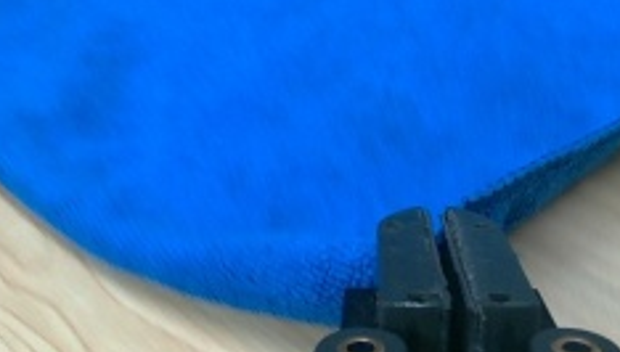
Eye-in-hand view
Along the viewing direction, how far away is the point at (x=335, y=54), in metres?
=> 0.198
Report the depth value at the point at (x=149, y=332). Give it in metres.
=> 0.152
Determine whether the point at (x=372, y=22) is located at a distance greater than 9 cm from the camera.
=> yes
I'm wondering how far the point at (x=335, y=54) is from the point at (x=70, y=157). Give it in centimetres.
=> 9.3
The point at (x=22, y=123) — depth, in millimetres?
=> 214
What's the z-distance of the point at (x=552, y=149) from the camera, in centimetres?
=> 15.3
